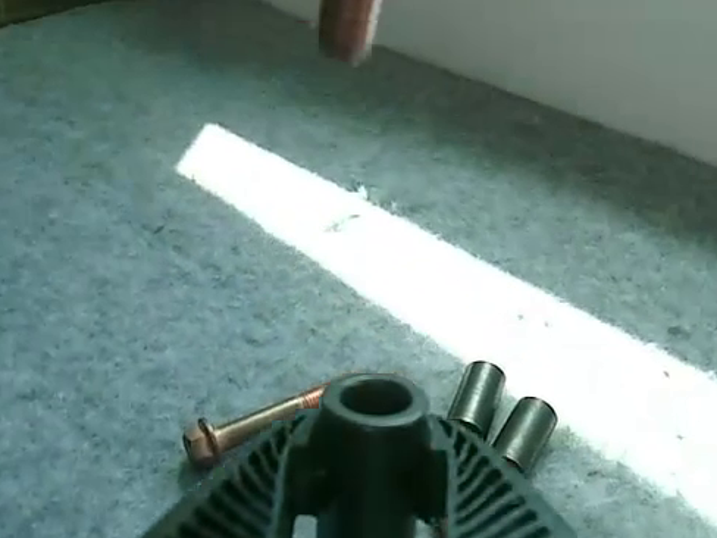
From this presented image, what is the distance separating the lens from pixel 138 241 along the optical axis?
36.8cm

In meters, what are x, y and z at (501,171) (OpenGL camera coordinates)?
(0.093, 0.063, -0.427)

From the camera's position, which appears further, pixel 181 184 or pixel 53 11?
pixel 53 11

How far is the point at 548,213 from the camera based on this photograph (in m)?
0.389

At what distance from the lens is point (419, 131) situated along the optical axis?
469mm

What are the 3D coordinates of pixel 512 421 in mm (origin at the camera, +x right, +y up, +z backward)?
(60, -59, -252)

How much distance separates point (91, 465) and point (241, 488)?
18.2 centimetres

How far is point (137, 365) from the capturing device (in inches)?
11.66

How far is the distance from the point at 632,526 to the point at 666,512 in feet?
0.050

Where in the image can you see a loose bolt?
(250, 424)

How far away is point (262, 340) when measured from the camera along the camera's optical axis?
0.307 m

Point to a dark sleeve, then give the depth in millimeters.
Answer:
(365, 460), 109 millimeters

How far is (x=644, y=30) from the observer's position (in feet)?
1.418

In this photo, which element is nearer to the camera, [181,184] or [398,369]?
[398,369]

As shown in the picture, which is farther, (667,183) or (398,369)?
(667,183)

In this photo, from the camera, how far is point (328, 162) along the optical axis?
0.435 metres

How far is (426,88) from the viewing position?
1.718ft

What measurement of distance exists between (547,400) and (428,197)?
0.542 ft

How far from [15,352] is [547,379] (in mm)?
235
